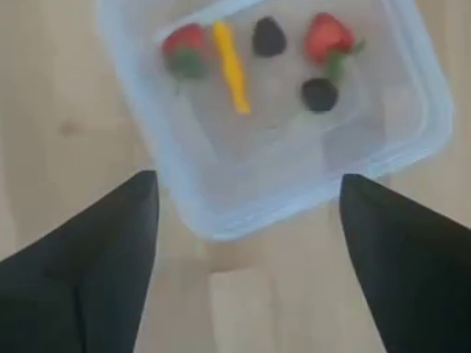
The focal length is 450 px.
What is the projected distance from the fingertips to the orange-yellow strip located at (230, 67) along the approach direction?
About 8.8in
